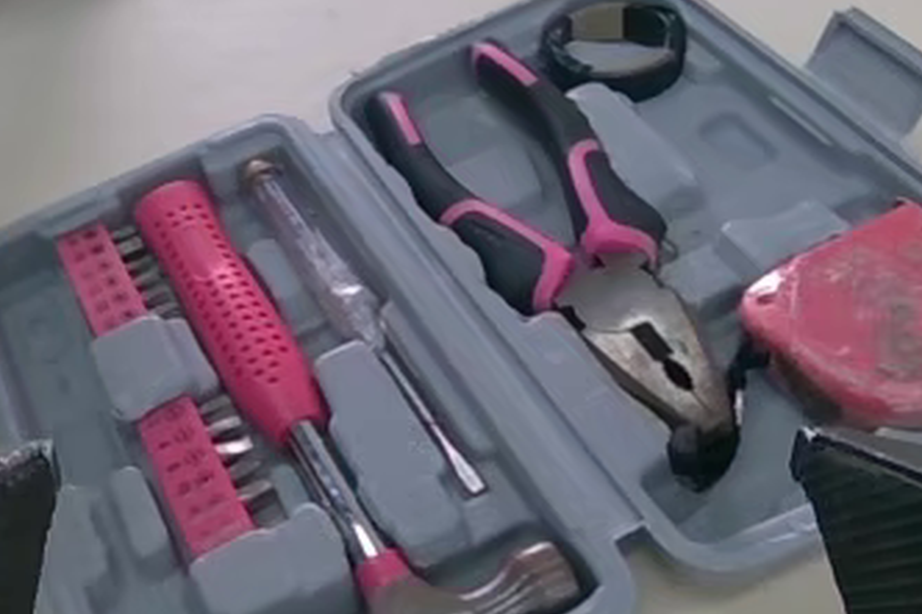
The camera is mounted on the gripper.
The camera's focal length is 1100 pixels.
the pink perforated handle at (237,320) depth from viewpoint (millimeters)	296
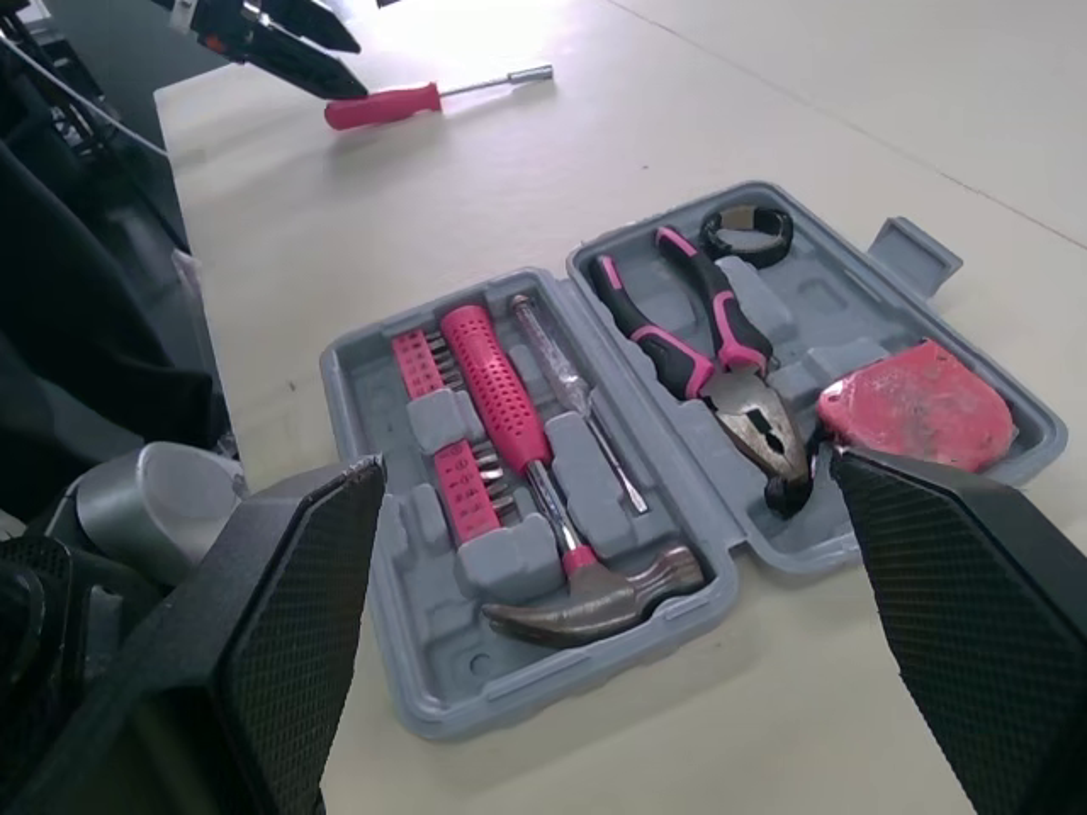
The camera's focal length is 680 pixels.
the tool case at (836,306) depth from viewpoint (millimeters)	300
